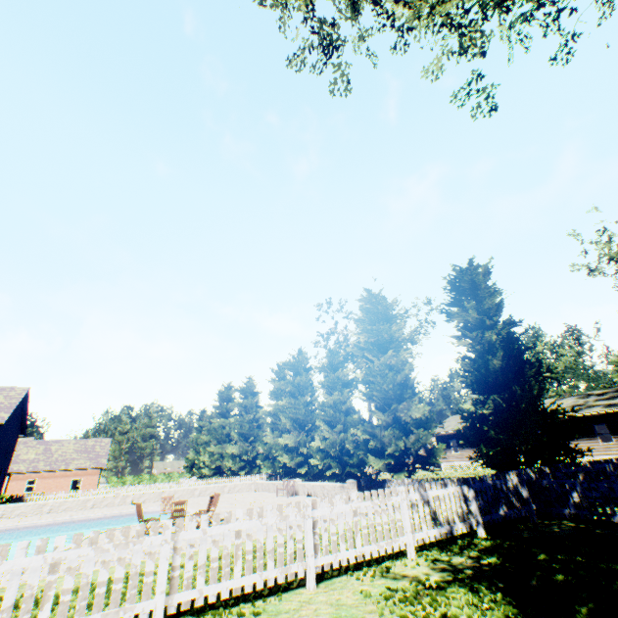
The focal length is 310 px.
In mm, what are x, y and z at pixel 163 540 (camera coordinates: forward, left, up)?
(5040, 2347, -3731)

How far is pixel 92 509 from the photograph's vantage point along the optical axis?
22334mm

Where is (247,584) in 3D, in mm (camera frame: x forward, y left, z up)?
(5425, 1069, -4787)

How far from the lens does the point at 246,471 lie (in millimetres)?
33810

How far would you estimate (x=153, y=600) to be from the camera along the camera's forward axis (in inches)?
186

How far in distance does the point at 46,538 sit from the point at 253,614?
3326mm

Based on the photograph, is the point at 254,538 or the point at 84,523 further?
the point at 84,523

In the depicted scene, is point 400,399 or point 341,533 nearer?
point 341,533

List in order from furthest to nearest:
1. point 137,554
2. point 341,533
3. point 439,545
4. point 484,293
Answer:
point 484,293
point 439,545
point 341,533
point 137,554

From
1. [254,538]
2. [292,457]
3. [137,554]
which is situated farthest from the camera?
[292,457]

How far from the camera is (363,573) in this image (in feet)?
20.8

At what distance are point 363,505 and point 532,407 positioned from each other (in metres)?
11.5

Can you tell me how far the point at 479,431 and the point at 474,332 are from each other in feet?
16.8

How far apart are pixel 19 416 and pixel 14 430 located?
1447 mm

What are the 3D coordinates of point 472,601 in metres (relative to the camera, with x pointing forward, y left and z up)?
(4.90, -2.57, -4.61)

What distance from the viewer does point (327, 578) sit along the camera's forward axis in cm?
634

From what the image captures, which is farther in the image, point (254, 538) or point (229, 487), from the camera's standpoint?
point (229, 487)

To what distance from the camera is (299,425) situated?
2806 centimetres

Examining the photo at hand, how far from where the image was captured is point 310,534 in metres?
6.19

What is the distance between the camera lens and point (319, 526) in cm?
1106

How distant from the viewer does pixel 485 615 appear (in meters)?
4.44

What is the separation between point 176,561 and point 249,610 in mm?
1416

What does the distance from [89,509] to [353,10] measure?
32.4 meters
